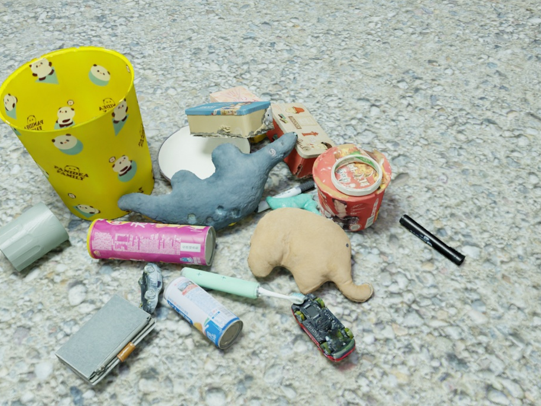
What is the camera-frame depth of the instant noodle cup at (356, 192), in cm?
98.0
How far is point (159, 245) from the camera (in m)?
0.92
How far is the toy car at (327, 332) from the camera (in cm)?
83.7
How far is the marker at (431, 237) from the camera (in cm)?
95.5
